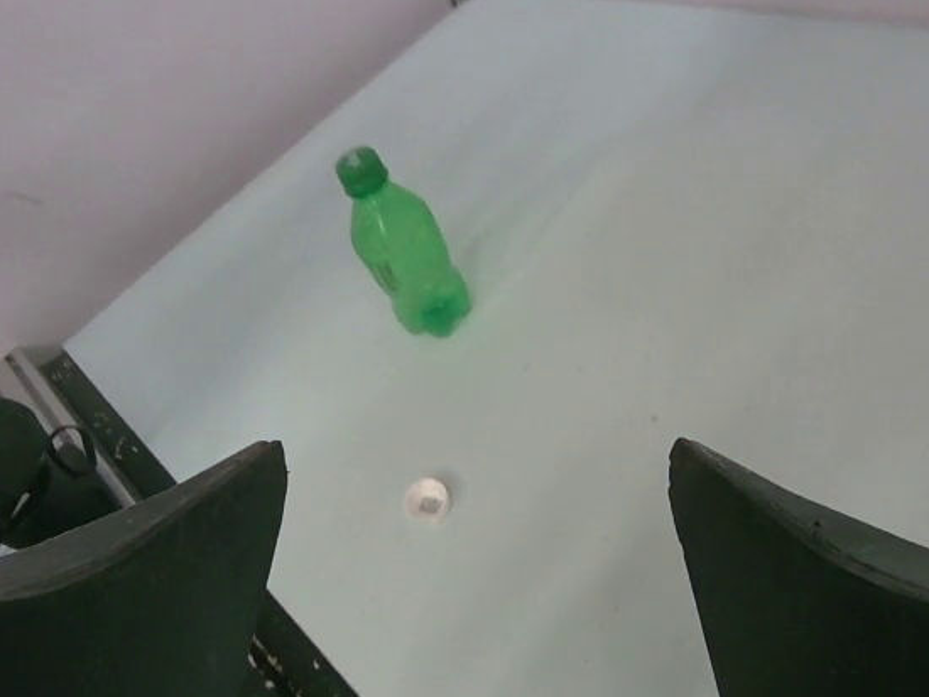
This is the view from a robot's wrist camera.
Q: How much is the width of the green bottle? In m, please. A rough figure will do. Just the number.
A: 0.06
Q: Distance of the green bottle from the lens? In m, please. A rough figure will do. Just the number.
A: 0.45
